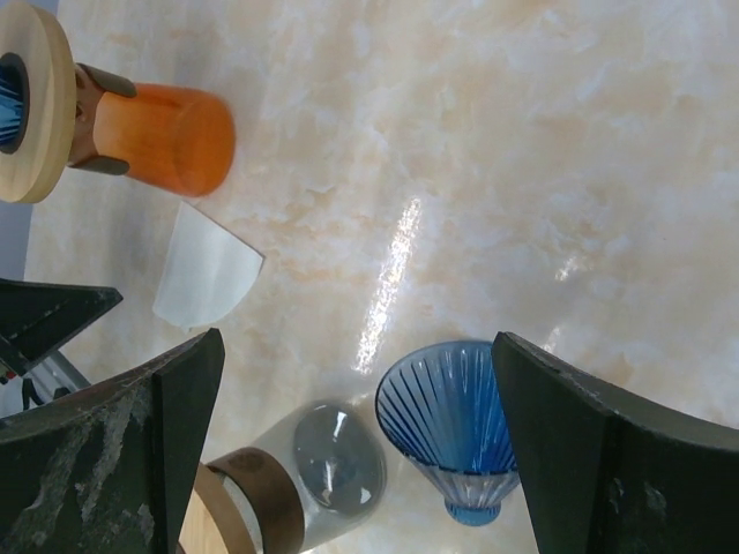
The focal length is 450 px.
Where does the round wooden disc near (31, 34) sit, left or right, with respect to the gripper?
left
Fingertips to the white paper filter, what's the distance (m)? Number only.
0.28
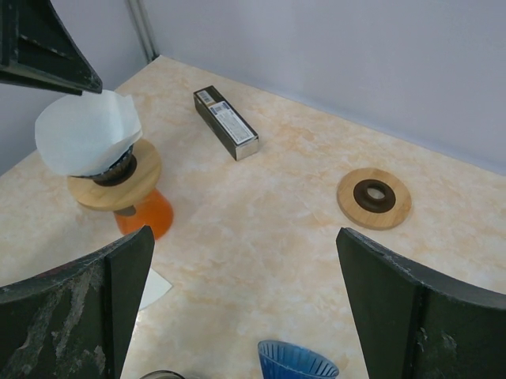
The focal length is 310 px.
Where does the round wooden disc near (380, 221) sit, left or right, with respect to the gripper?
right
